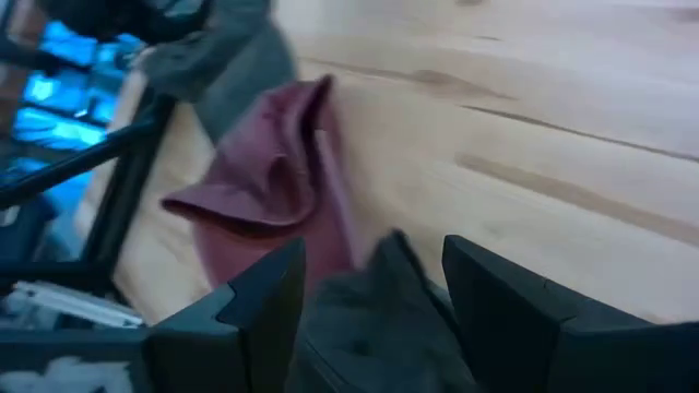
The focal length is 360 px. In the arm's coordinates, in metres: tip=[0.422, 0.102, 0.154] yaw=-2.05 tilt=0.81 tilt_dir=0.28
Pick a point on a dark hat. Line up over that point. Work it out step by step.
Dark hat: at (371, 317)
Spot straight below the gripper: (508, 262)
Error right in the image ~ -0.090 m
Error up in the image ~ -0.039 m
Image right, in the arm's axes = (cos(yaw), sin(yaw)) = (cos(-2.05), sin(-2.05)) = (-0.461, -0.887)
Image up, in the arm's axes = (-sin(yaw), cos(yaw)) = (0.887, -0.461)
Move = error right * image right + error up * image up = -0.090 * (-0.461, -0.887) + (-0.039) * (0.887, -0.461) = (0.007, 0.098) m
Target = tip + move = (0.422, 0.102) + (0.007, 0.098) = (0.429, 0.200) m
Length of the move = sqrt(0.007**2 + 0.098**2) = 0.098 m
Lined up to begin with (within 0.02 m)? 0.098 >= 0.02, so no
